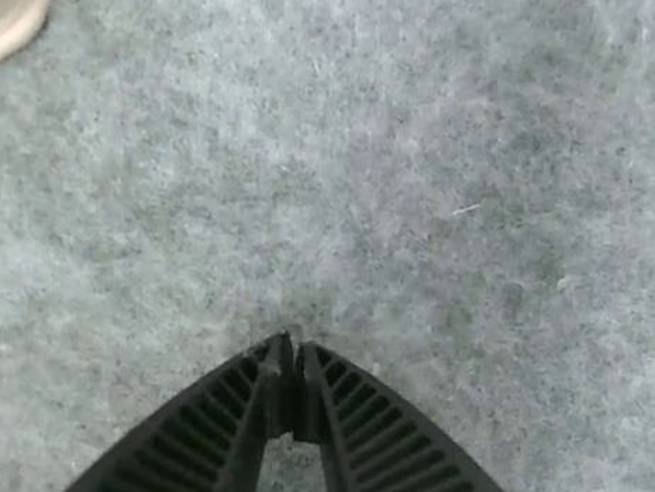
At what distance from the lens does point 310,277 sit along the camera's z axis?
147 millimetres

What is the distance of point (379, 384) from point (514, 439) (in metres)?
0.06

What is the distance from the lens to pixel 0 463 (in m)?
0.13

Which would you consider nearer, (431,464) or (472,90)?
(431,464)

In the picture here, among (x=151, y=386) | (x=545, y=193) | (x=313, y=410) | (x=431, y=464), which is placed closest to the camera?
(x=431, y=464)

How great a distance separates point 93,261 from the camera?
0.456 feet

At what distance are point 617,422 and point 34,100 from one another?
0.16 meters

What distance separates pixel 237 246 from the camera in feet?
0.47

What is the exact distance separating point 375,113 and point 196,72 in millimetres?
43

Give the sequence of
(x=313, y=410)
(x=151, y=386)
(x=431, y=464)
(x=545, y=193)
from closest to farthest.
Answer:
1. (x=431, y=464)
2. (x=313, y=410)
3. (x=151, y=386)
4. (x=545, y=193)

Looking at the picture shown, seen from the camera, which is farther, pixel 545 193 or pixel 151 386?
pixel 545 193

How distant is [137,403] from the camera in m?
0.14

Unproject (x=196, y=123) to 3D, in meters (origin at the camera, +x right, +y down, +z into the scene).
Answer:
(-0.030, -0.028, 0.146)

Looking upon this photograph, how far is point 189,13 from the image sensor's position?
5.81 inches

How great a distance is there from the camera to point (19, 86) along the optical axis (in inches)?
5.51

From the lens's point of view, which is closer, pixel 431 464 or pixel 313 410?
pixel 431 464

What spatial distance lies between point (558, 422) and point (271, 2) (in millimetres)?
122

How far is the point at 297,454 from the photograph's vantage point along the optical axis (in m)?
0.14

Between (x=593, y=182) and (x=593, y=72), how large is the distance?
2.9 centimetres

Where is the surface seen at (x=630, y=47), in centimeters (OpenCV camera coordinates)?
(7.9, -5.2, 16.6)

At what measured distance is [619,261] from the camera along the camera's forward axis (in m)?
0.16

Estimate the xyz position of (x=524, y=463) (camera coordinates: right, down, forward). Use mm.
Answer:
(47, 52, 151)

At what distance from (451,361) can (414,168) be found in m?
0.05
